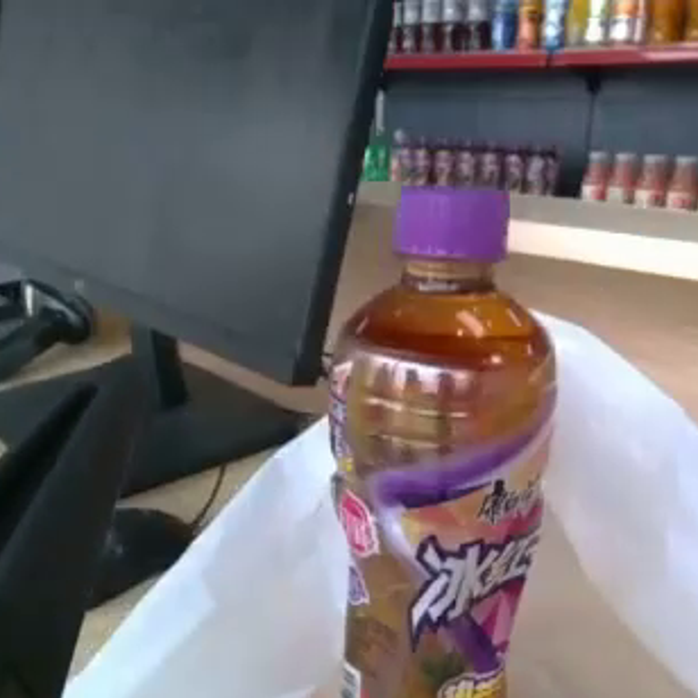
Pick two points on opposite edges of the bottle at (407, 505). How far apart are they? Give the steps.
Real span ≈ 5.9 cm
Edge pixels: (334, 505), (542, 505)
Span in the image = 542 − 334 = 208 px
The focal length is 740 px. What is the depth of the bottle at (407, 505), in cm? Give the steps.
Distance = focal length × real span / span in the image = 740 × 5.9 / 208 = 21.0 cm
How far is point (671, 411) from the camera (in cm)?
27.4
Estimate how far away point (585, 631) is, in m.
0.302
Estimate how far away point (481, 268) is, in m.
0.197
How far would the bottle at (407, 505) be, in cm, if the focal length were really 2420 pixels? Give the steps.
Distance = focal length × real span / span in the image = 2420 × 5.9 / 208 = 68.6 cm
